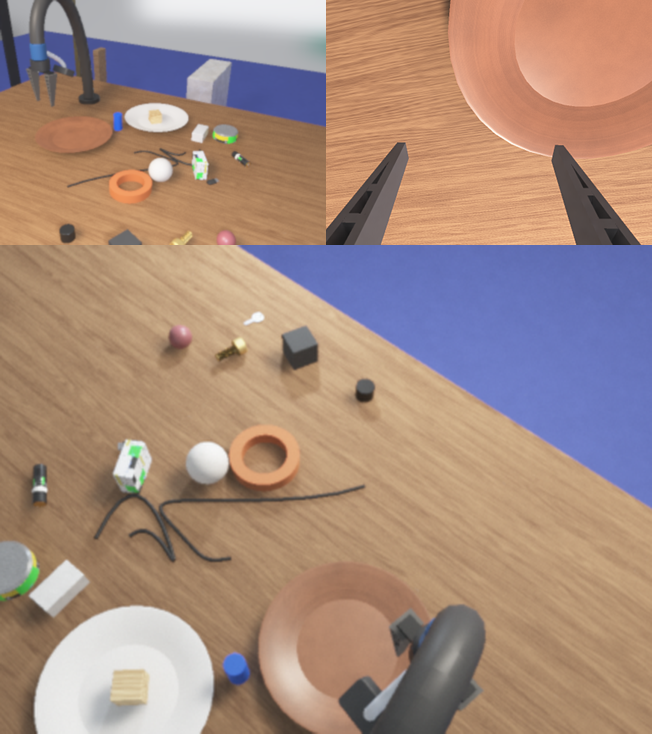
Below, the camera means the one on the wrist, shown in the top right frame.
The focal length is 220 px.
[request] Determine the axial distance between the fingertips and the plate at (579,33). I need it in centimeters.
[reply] Around 10.8 cm forward.
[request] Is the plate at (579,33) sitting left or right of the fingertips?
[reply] Should be right.
